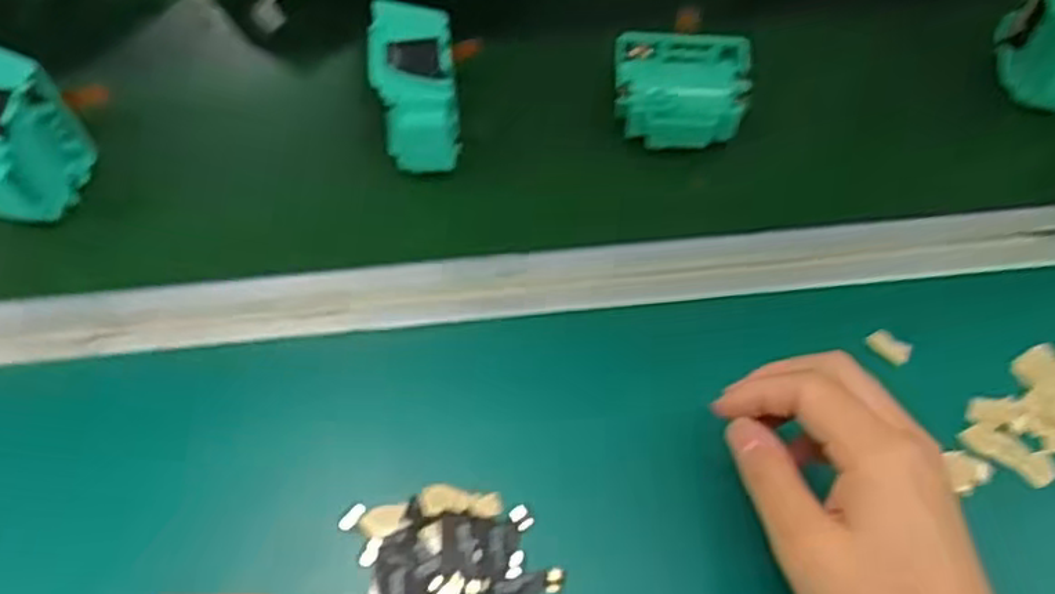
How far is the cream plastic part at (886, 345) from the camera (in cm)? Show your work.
Edges: (867, 336), (909, 360)
Real size ≈ 2.5 cm
Apparent size = √((909 - 867)² + (360 - 336)²) = 48 px
Focal length ≈ 860 px
Distance from the camera = focal length · real size / apparent size = 860 · 2.5 / 48 = 44.8 cm
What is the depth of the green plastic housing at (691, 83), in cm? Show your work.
Edges: (614, 86), (752, 86)
Real size ≈ 7.9 cm
Apparent size = 752 - 614 = 138 px
Distance from the camera = focal length · real size / apparent size = 860 · 7.9 / 138 = 49.2 cm
